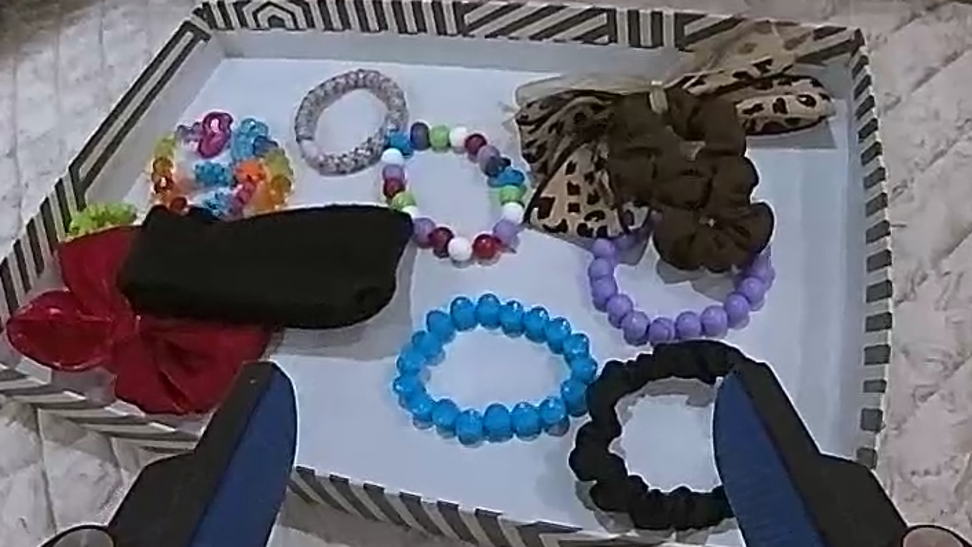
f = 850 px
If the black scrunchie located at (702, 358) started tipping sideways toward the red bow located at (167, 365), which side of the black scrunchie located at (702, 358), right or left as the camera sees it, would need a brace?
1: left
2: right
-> 1
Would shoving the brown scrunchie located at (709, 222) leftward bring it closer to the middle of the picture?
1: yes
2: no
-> 1
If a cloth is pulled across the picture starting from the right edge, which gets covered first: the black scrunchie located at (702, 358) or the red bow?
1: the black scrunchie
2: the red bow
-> 1
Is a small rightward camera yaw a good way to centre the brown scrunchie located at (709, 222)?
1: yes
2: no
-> 1
